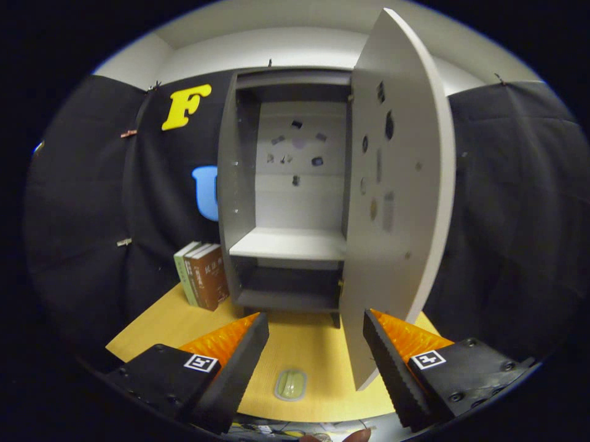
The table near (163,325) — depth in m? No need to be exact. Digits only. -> 0.56
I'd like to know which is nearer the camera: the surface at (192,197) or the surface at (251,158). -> surface at (251,158)
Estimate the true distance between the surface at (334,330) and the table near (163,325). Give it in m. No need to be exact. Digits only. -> 0.66
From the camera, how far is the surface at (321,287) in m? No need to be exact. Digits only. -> 0.68
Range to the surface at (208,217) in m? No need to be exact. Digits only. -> 0.87
